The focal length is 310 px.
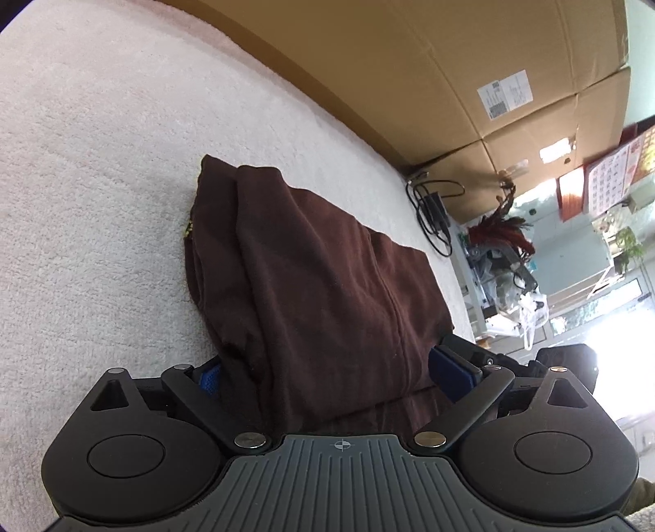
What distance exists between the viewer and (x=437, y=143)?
0.469m

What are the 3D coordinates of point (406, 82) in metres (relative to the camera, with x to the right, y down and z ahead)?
(0.090, -0.262, 0.344)

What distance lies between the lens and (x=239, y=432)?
63 mm

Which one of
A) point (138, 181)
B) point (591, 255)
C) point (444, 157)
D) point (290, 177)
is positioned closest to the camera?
point (138, 181)

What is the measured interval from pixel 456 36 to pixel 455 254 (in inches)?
18.40

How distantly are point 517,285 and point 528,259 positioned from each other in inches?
6.89

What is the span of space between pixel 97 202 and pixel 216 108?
0.140 metres

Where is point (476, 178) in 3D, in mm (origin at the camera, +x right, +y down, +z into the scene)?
(285, -204, 571)

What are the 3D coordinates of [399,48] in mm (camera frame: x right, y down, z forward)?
(72, -279, 292)

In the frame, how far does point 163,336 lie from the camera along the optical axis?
0.397ft

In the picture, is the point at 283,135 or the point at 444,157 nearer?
the point at 283,135

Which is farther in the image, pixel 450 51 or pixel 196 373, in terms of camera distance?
pixel 450 51

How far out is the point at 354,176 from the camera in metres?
0.362

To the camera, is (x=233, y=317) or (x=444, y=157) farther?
(x=444, y=157)

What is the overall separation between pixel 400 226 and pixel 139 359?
1.207ft

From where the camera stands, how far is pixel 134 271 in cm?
12.0

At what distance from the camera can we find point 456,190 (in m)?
0.606

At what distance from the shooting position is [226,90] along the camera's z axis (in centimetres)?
22.5

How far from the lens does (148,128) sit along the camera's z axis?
0.491 feet

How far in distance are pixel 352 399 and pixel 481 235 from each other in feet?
2.042

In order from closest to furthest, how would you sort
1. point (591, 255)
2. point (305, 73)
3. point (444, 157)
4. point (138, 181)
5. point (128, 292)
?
point (128, 292), point (138, 181), point (305, 73), point (444, 157), point (591, 255)

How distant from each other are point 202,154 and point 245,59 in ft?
0.605

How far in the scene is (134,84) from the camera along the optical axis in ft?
0.478
